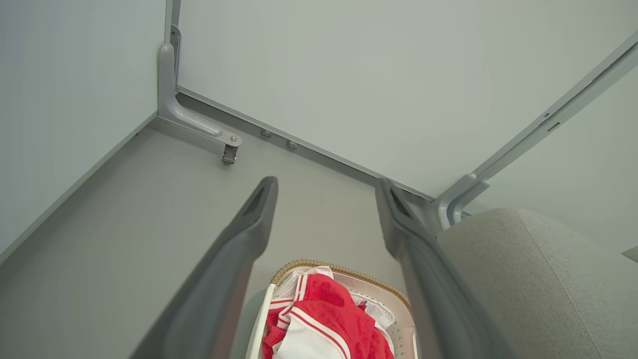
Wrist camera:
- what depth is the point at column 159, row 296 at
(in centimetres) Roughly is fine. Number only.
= 41
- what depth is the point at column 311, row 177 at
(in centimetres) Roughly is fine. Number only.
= 78
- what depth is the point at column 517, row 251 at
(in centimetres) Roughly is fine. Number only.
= 48
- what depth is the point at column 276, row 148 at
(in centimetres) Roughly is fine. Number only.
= 80
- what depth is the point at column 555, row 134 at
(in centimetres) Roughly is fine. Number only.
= 67
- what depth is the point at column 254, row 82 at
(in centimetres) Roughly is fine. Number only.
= 64
